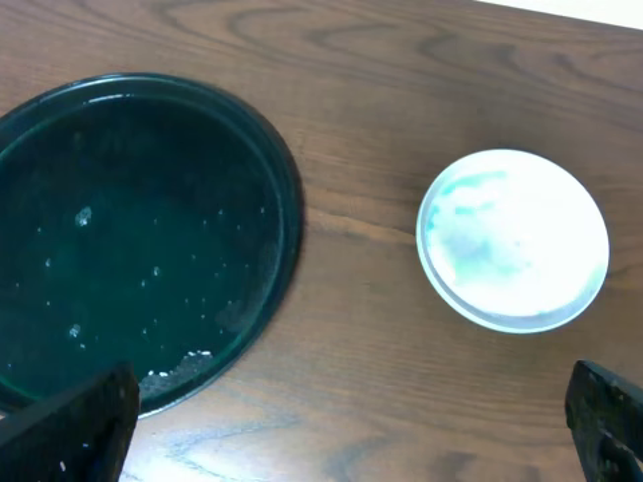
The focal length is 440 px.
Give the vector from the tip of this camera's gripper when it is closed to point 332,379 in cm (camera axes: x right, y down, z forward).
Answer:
(0.6, 9.3, 30.4)

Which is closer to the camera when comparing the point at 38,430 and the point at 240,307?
the point at 38,430

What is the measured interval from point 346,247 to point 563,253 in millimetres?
218

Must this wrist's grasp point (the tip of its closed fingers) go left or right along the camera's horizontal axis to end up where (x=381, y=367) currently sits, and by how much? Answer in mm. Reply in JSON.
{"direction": "right", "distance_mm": 51}

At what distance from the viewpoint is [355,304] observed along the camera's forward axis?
16.62 inches

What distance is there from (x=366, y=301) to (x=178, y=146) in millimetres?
259

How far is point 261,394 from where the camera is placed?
15.63 inches

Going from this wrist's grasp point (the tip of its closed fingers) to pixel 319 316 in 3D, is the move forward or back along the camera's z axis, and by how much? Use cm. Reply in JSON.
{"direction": "forward", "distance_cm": 32.4}

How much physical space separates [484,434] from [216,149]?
1.266 ft

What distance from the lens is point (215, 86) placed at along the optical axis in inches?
20.00

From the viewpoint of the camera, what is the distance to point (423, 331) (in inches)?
16.20

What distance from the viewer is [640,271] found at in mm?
426

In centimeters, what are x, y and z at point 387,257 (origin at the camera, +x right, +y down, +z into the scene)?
(6.7, 1.7, 43.7)

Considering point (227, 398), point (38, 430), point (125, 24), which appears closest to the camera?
point (38, 430)

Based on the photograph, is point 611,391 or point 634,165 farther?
point 634,165

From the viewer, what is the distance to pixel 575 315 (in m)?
0.382

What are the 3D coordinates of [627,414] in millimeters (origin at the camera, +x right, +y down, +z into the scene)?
(54, 31, 73)

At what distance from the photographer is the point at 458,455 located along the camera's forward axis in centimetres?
37.5

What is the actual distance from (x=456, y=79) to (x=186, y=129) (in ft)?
1.034

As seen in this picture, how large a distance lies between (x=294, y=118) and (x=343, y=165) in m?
0.081

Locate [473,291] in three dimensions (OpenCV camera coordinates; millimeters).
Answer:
(147, 49, 413)

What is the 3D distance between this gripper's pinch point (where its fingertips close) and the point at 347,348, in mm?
321

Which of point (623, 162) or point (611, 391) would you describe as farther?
point (623, 162)

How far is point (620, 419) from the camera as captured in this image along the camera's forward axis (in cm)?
7.4

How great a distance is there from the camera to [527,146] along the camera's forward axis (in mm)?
475

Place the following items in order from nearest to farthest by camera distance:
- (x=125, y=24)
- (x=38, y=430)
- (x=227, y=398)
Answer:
(x=38, y=430)
(x=227, y=398)
(x=125, y=24)

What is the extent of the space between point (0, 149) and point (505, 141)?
545mm
